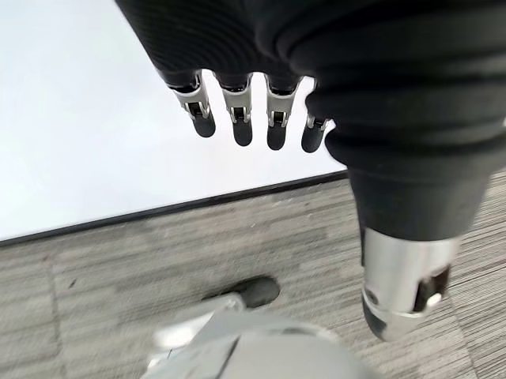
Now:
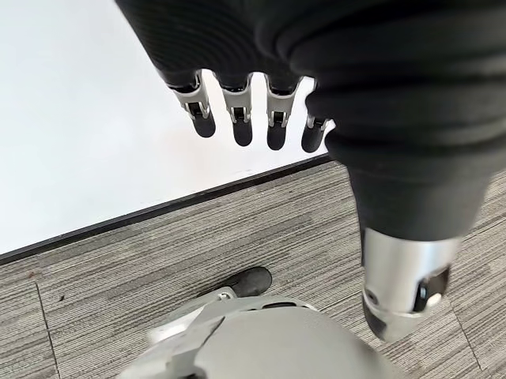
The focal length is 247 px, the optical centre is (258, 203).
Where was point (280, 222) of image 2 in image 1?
[293, 233]
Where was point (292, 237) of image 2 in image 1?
[304, 250]
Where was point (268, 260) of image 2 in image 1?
[278, 270]
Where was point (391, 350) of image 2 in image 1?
out of view
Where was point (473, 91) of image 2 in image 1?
on the gripper
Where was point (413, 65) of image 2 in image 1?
on the gripper
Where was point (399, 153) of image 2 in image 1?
on the gripper
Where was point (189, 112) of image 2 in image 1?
on the gripper
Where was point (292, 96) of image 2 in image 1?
on the gripper
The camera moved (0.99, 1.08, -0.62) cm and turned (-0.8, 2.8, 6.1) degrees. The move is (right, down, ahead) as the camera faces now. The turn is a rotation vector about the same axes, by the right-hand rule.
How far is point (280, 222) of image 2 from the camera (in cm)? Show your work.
In image 1: (293, 233)
Lens distortion: small
Without the rotation = (293, 233) rotated by (0.8, -2.8, -6.1) degrees = (284, 226)
Shift in x = 284 - 280 = 4 px, too small to triangulate
Depth by eye: about 61.2 cm
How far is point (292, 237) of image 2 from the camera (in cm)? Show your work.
In image 1: (304, 250)
Lens distortion: small
Without the rotation = (304, 250) rotated by (0.8, -2.8, -6.1) degrees = (296, 242)
Shift in y = 242 - 237 = 5 px, too small to triangulate
Depth by eye: about 60.8 cm
